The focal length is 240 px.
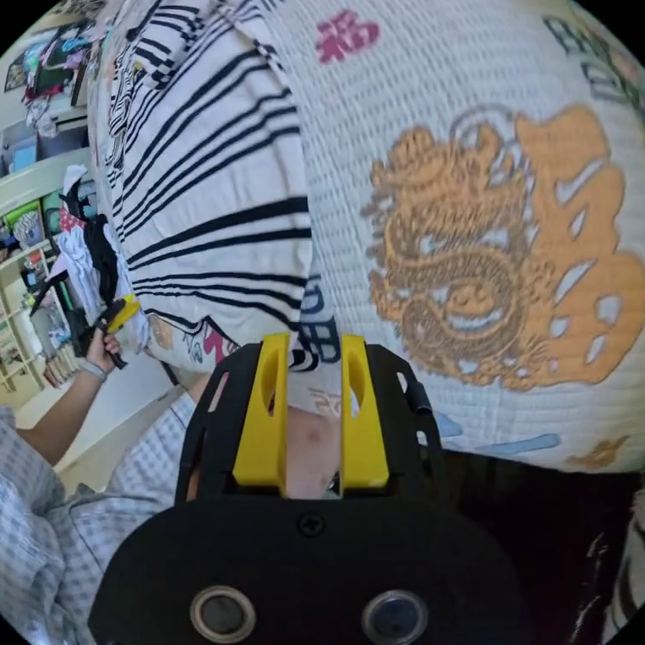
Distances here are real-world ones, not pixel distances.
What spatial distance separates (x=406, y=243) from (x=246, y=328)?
0.566ft

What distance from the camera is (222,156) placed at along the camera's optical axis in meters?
0.15

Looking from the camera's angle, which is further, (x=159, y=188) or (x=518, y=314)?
(x=159, y=188)

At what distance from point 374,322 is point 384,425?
0.284ft

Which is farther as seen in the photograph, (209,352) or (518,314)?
(209,352)

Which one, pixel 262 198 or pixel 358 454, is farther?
pixel 262 198

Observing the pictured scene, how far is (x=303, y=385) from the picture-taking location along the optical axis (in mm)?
227

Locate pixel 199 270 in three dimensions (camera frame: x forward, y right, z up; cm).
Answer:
(23.9, -13.5, 5.9)

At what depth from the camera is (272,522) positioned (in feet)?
0.13

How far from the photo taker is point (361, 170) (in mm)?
112

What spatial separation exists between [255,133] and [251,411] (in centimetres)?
17.0

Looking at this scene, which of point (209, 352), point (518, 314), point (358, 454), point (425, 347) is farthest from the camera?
point (209, 352)

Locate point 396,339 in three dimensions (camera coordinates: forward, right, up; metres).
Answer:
(0.144, 0.046, -0.010)

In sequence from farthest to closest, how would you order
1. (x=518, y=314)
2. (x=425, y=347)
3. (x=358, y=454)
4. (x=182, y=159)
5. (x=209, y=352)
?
(x=209, y=352)
(x=182, y=159)
(x=425, y=347)
(x=518, y=314)
(x=358, y=454)

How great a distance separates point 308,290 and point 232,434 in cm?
11.9

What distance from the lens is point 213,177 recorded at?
0.553 ft

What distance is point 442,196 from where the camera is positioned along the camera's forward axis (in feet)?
0.32

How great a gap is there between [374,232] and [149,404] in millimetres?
3171

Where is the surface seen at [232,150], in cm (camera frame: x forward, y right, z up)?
(14.6, -6.6, 13.0)

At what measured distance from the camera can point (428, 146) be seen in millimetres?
89

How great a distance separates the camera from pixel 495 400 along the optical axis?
117 millimetres

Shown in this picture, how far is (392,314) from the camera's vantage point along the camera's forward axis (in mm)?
140

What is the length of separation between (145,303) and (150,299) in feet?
0.15
